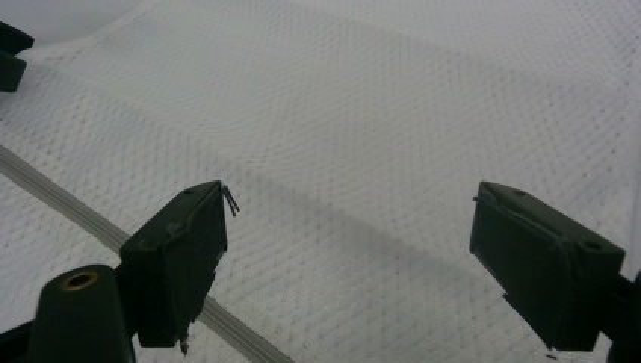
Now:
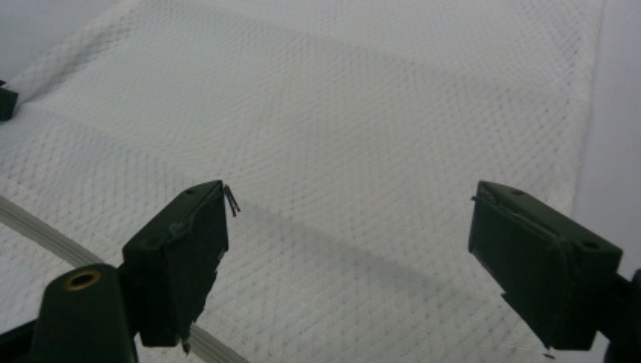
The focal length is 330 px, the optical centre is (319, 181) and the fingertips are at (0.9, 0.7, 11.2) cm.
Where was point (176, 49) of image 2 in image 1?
[209, 28]
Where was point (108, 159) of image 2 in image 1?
[138, 134]
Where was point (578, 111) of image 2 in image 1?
[638, 112]
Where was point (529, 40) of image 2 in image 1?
[581, 37]
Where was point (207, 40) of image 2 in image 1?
[242, 20]
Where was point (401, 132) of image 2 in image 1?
[443, 125]
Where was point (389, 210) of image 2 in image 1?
[431, 204]
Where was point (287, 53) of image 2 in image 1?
[325, 38]
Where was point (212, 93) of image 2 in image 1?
[246, 74]
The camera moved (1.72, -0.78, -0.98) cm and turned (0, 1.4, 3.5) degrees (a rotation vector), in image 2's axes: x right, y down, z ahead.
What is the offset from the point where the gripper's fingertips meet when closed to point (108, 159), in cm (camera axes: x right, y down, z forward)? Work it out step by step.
Same point in image 1: (138, 134)
Lens distortion: small
Without the rotation = (138, 134) rotated by (0, -1.4, -3.5) degrees = (125, 145)
Shift in x = 125 - 108 = 17 px
Pixels from centre = 125 - 319 = -194 px
Depth = (focal length · move right - pixels from centre · move ahead) / shift = (330 · 1.72 - (-194) · (-0.98)) / 17 = (567.6 - 190.12) / 17 = 377.48 / 17 = 22.2 cm
Right of the camera ≈ -14.4 cm
Down from the camera ≈ -1.5 cm
Offset = (right, down, depth) - fingertips = (-14.4, -1.5, 22.2) - (0.9, 0.7, 11.2) = (-15.3, -2.2, 11.0) cm
Between the fingers? no
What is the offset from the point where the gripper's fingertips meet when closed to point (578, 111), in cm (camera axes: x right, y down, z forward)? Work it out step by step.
Same point in image 1: (638, 112)
Lens distortion: small
Without the rotation = (638, 112) rotated by (0, -1.4, -3.5) degrees = (618, 95)
Shift in x = 618 - 578 = 40 px
Pixels from centre = 618 - 319 = 299 px
Depth = (focal length · move right - pixels from centre · move ahead) / shift = (330 · 1.72 - 299 · (-0.98)) / 40 = (567.6 - (-293.02)) / 40 = 860.62 / 40 = 21.5 cm
Right of the camera = (x - centre x) · depth / focal length = (578 - 319) · 21.5 / 330 = 16.9 cm
Down from the camera = (y - centre y) · depth / focal length = (111 - 181) · 21.5 / 330 = -4.6 cm
Offset = (right, down, depth) - fingertips = (16.9, -4.6, 21.5) - (0.9, 0.7, 11.2) = (16.0, -5.3, 10.3) cm
Between the fingers? no
